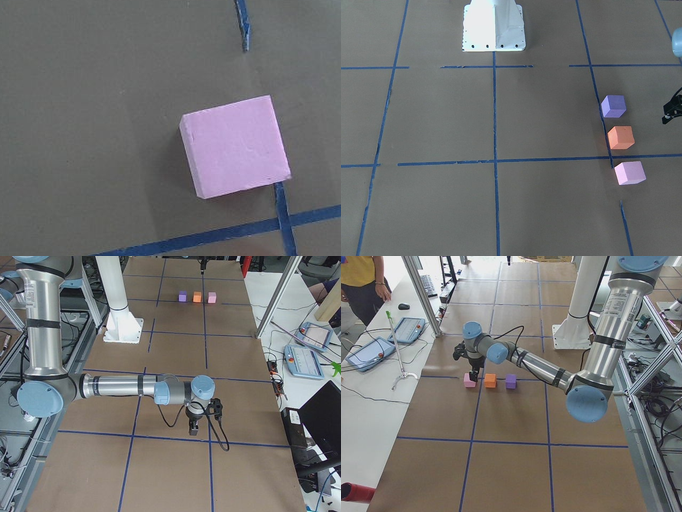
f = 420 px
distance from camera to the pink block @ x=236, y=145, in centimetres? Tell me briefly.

28.4 cm, roughly.

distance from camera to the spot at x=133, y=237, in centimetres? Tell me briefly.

33.2 cm, roughly.

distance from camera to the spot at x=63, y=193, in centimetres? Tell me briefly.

33.6 cm, roughly.

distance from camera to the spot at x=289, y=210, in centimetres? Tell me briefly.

33.8 cm, roughly.

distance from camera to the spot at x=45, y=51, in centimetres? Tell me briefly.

35.0 cm, roughly.

